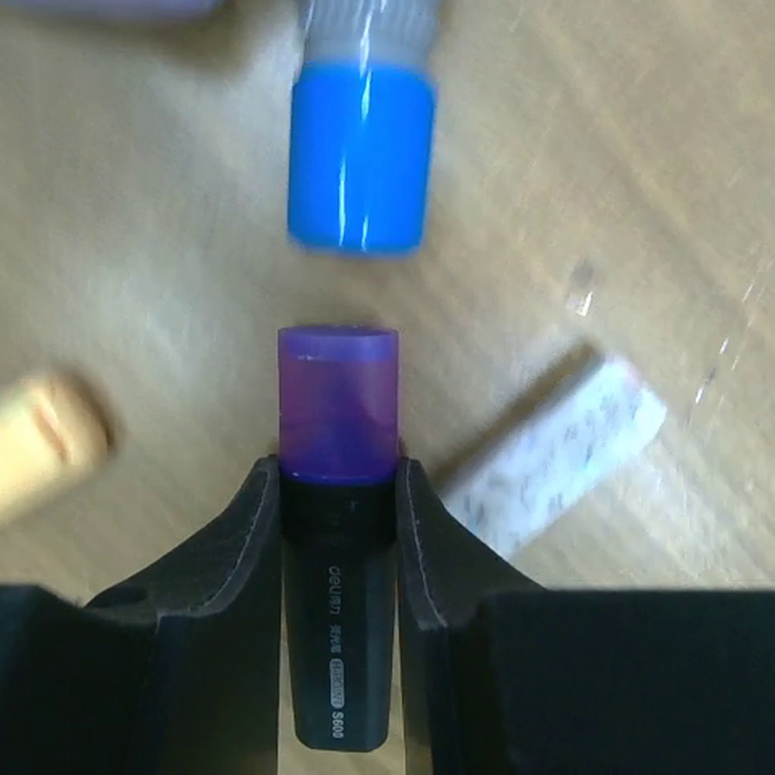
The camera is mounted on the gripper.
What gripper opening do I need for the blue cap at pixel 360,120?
About 2.5 centimetres.
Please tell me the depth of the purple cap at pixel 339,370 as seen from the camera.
About 12.4 centimetres.
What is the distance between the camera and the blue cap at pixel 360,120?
About 10.7 centimetres.
